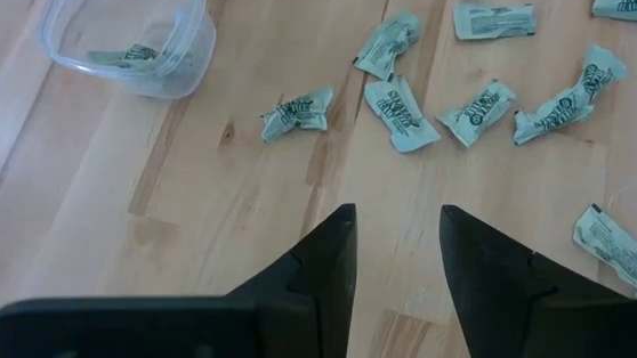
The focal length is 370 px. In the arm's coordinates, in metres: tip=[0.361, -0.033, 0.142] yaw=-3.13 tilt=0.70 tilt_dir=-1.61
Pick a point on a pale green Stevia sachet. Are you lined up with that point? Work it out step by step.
Pale green Stevia sachet: pixel (468, 120)
Going straight down, the gripper lands at: (373, 257)
Offset right in the picture: about 0.064 m
Offset up in the picture: about 0.088 m
Picture right, in the arm's axes = (cos(yaw), sin(yaw)) = (cos(-3.13), sin(-3.13)) = (-1.000, -0.012)
Picture up, in the arm's axes = (-sin(yaw), cos(yaw)) = (0.012, -1.000)
Move = offset right * picture right + offset up * picture up = 0.064 * (-1.000, -0.012) + 0.088 * (0.012, -1.000) = (-0.063, -0.089) m
Goal = tip + move = (0.361, -0.033) + (-0.063, -0.089) = (0.298, -0.122) m
Distance to move = sqrt((-0.063)^2 + (-0.089)^2) = 0.109 m
Lined up (within 0.02 m)? 0.109 >= 0.02, so no
